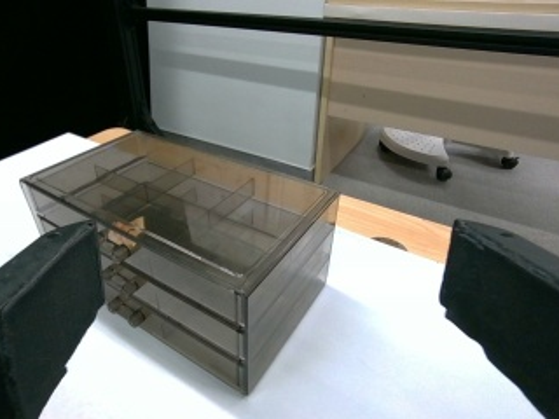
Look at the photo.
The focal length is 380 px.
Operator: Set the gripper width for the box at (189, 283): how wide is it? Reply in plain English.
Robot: I'd say 160 mm.
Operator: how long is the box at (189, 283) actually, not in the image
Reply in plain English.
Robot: Estimated 248 mm.
